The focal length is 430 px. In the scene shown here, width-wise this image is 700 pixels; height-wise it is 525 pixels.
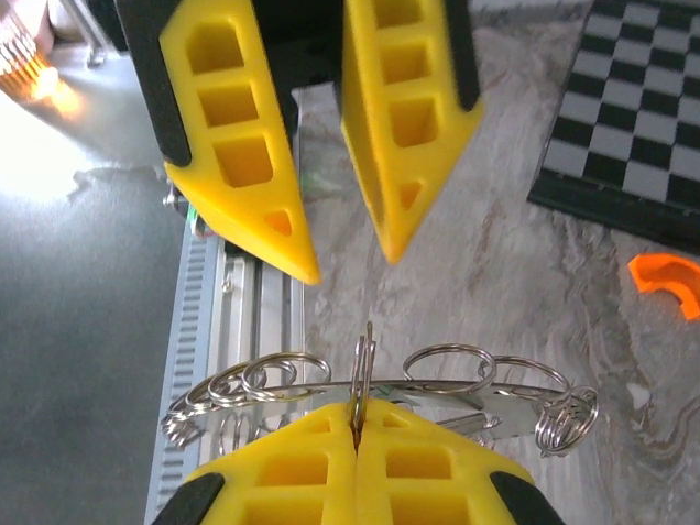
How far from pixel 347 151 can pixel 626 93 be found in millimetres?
328

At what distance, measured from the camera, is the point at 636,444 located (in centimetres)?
35.1

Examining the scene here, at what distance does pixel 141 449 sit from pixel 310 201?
292 millimetres

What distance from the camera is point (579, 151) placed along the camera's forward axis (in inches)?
17.67

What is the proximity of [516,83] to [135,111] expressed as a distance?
19.91 inches

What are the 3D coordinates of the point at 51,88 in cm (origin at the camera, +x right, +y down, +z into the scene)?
(-41.7, -24.3, 59.5)

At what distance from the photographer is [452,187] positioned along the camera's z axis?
19.11 inches

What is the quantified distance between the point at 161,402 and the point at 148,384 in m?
0.023

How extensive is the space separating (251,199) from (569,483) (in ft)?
1.214

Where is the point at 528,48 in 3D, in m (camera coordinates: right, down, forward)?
(0.249, -0.297, 0.592)

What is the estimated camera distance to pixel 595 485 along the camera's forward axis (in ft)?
1.110

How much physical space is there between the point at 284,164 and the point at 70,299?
448 mm

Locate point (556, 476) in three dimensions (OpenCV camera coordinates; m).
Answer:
(0.166, 0.172, 0.343)

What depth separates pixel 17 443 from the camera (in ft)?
1.234

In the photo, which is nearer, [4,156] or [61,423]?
[61,423]

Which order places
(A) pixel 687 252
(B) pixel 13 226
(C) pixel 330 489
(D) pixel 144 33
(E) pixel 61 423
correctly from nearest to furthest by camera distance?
(C) pixel 330 489, (D) pixel 144 33, (E) pixel 61 423, (A) pixel 687 252, (B) pixel 13 226

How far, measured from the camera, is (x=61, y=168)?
0.527 metres

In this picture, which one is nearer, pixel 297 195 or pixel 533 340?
pixel 297 195

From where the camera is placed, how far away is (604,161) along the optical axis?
442 millimetres

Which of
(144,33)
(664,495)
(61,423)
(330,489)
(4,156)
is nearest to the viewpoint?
(330,489)

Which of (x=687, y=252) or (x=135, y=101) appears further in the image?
(x=135, y=101)

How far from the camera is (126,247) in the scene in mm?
469

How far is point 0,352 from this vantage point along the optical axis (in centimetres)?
41.7
